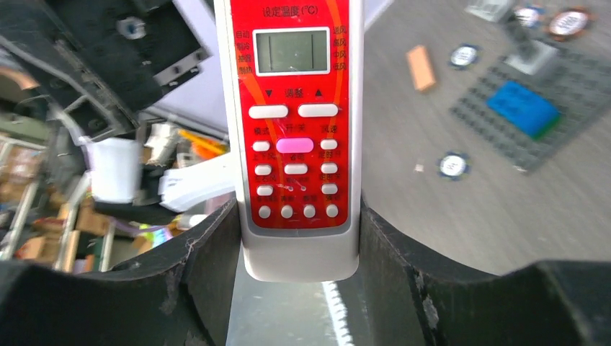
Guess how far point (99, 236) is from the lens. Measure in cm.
It's roughly 330.3 centimeters from the lens.
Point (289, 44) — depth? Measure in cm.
It's about 11.3 centimeters away.
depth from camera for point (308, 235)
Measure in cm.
Approximately 13.5 centimeters.
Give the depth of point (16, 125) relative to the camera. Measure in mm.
About 3426 millimeters.
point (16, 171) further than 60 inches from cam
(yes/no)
Yes.
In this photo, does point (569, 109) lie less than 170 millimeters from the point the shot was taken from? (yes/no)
No.
